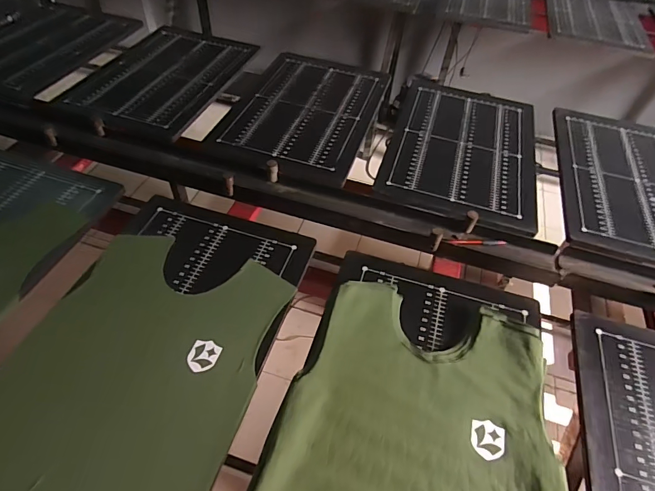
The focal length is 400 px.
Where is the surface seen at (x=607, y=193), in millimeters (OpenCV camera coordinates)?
(753, -140, 1082)

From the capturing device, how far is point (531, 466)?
589 mm

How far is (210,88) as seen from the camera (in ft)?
4.277

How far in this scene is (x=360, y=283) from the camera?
30.37 inches

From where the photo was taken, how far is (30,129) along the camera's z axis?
122.0 cm

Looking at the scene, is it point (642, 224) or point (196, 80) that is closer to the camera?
point (642, 224)

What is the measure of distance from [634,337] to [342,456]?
62.6 cm

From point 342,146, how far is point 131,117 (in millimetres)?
601

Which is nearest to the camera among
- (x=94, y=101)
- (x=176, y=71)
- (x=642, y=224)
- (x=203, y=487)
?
(x=203, y=487)

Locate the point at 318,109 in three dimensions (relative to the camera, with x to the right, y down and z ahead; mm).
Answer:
(-28, -419, 1244)

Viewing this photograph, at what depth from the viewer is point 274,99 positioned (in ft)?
4.140

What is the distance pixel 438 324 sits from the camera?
76.8cm

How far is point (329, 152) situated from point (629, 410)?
2.807ft

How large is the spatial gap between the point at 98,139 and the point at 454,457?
3.638ft

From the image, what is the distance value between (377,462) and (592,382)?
424 mm

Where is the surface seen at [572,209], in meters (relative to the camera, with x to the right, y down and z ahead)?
(0.626, -0.092, 1.031)

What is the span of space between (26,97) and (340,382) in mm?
1278

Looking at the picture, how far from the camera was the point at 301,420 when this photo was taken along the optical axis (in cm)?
61.6

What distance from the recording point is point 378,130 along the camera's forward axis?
2614mm

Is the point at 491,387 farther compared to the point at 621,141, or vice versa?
the point at 621,141

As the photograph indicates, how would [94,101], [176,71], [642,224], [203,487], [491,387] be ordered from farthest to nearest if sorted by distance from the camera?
1. [176,71]
2. [94,101]
3. [642,224]
4. [491,387]
5. [203,487]

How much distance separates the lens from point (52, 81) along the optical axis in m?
1.384

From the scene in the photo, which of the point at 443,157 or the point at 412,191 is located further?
the point at 443,157
